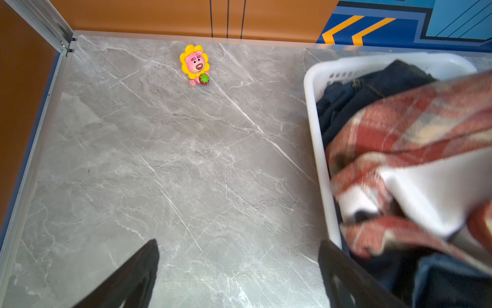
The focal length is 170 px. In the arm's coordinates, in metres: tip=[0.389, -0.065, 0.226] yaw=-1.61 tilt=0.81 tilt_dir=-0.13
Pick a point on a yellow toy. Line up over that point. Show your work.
Yellow toy: pixel (193, 59)
Where the gripper would land: (225, 227)
Gap right in the picture: about -0.067 m
Gap up in the picture: about 0.273 m
Picture right, in the arm's axes = (cos(yaw), sin(yaw)) = (cos(-1.61), sin(-1.61)) = (-0.039, -0.999)
Picture up, in the arm's axes = (-sin(yaw), cos(yaw)) = (0.999, -0.039)
Move = gap right * picture right + gap up * picture up = -0.067 * (-0.039, -0.999) + 0.273 * (0.999, -0.039) = (0.275, 0.056) m
Target = tip + move = (0.389, -0.065) + (0.275, 0.056) = (0.664, -0.009) m
Length of the move = sqrt(0.275^2 + 0.056^2) = 0.281 m
Lined up already (within 0.02 m)? 0.281 >= 0.02, so no
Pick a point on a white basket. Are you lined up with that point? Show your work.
White basket: pixel (323, 73)
Where the gripper would land: (225, 227)
Gap right in the picture: about 0.151 m
Gap up in the picture: about 0.222 m
Picture right, in the arm's axes = (cos(yaw), sin(yaw)) = (cos(-1.61), sin(-1.61)) = (-0.039, -0.999)
Picture up, in the arm's axes = (-sin(yaw), cos(yaw)) = (0.999, -0.039)
Move = gap right * picture right + gap up * picture up = 0.151 * (-0.039, -0.999) + 0.222 * (0.999, -0.039) = (0.216, -0.160) m
Target = tip + move = (0.389, -0.065) + (0.216, -0.160) = (0.605, -0.225) m
Length of the move = sqrt(0.216^2 + (-0.160)^2) = 0.269 m
Lined up (within 0.02 m)? 0.269 >= 0.02, so no
